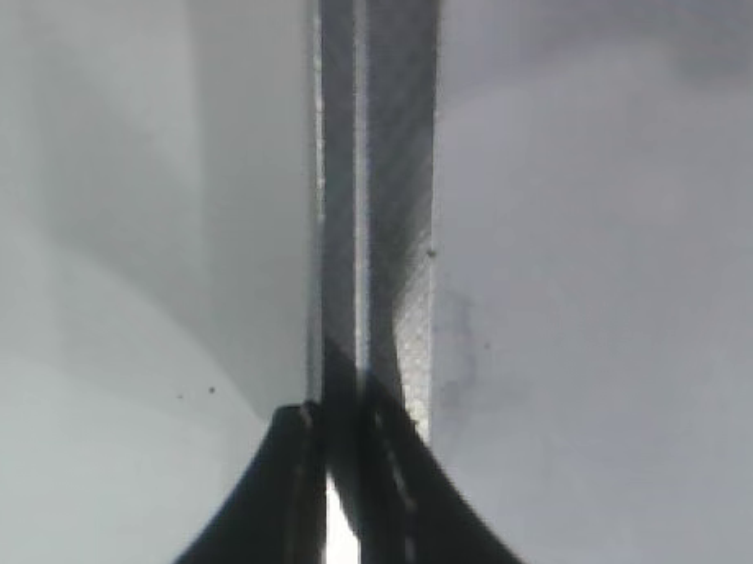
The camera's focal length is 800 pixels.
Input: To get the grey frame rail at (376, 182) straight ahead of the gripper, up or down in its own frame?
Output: up
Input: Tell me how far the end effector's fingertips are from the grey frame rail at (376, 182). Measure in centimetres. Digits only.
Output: 4.6
